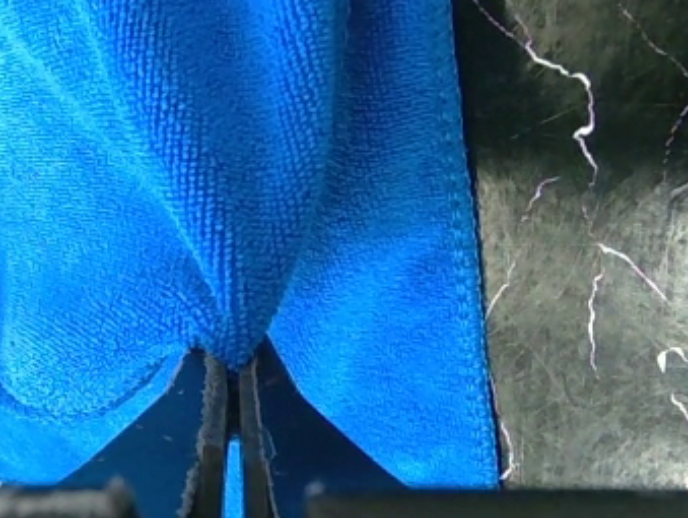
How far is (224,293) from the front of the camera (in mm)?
133

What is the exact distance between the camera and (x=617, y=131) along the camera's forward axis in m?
0.15

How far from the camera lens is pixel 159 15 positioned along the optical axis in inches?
5.52

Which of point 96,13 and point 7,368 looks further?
point 7,368

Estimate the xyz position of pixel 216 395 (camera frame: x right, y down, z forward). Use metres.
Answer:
(-0.017, 0.018, 0.106)

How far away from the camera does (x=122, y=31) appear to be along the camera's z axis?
14.0 centimetres

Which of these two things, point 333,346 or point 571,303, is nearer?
point 571,303

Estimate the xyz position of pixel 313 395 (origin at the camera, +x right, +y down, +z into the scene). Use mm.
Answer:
(-8, 36, 211)

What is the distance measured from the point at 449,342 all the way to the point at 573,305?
3.0cm

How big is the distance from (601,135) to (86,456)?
8.72 inches

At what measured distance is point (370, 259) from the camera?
182 mm

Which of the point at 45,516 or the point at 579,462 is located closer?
the point at 45,516

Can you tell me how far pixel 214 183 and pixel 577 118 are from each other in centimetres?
6.7

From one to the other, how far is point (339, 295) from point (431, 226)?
0.03 meters

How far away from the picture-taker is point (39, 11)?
18.7 centimetres

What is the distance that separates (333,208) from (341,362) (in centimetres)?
4.5

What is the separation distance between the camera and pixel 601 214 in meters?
0.16

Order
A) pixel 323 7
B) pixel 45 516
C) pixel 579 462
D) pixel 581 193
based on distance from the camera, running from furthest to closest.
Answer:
pixel 579 462, pixel 581 193, pixel 323 7, pixel 45 516

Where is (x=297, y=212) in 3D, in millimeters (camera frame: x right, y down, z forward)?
(-9, -8, 142)

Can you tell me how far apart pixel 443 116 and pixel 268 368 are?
0.07m

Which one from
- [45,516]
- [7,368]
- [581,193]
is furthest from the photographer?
[7,368]

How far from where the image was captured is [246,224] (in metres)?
0.14

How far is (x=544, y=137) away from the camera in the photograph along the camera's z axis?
155 millimetres
